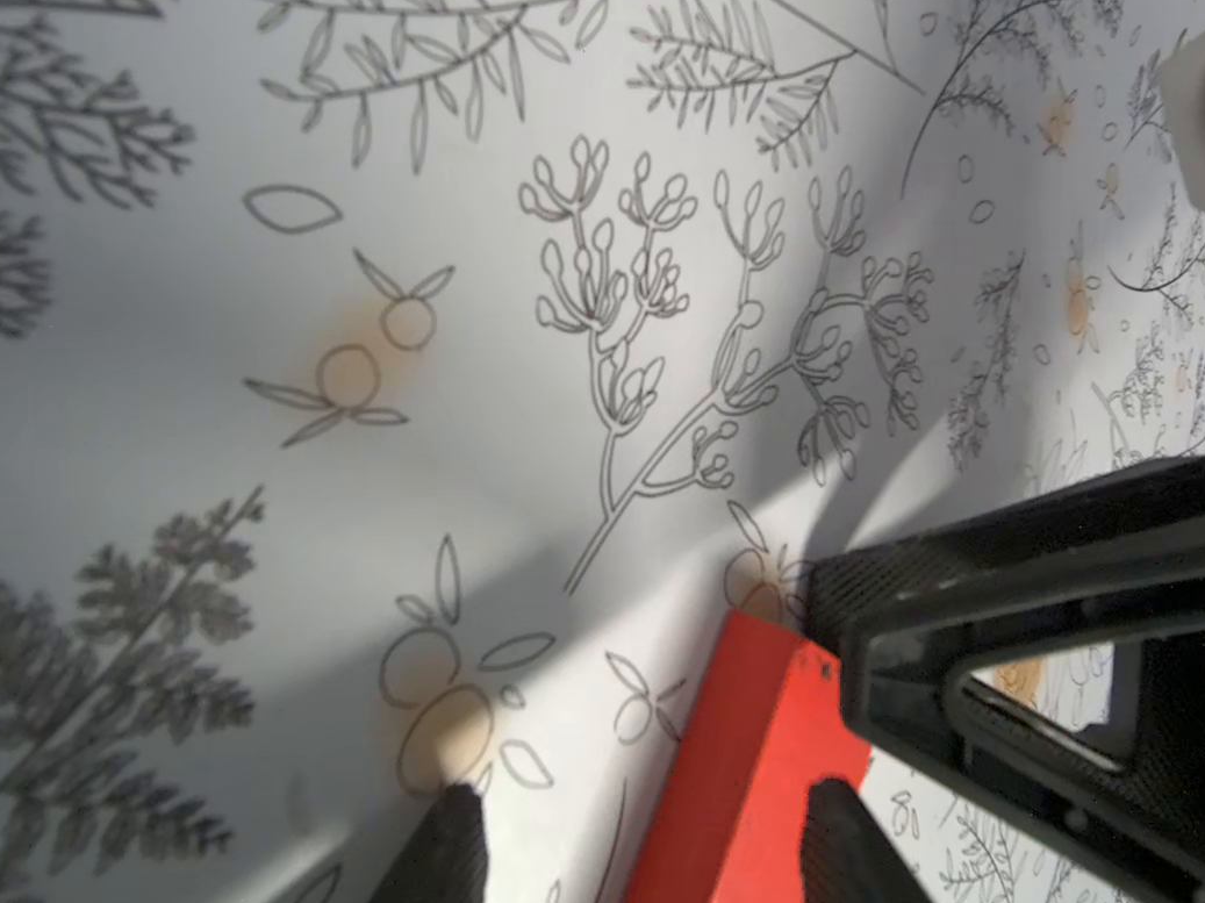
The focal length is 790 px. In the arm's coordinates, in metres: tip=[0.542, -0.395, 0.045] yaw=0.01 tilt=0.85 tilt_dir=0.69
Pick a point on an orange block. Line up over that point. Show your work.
Orange block: pixel (714, 862)
Spot straight below the gripper: (557, 769)
Gap right in the image ≈ 0.018 m
Gap up in the image ≈ -0.013 m
Image right, in the arm's axes = (cos(yaw), sin(yaw)) = (cos(0.01), sin(0.01)) = (1.000, 0.010)
Image up, in the arm's axes = (-sin(yaw), cos(yaw)) = (-0.010, 1.000)
Move = gap right * image right + gap up * image up = 0.018 * (1.000, 0.010) + (-0.013) * (-0.010, 1.000) = (0.018, -0.013) m
New position = tip + move = (0.542, -0.395) + (0.018, -0.013) = (0.560, -0.408) m
Distance to move = sqrt(0.018^2 + (-0.013)^2) = 0.022 m
Lined up before moving (within 0.02 m)? 0.022 >= 0.02, so no
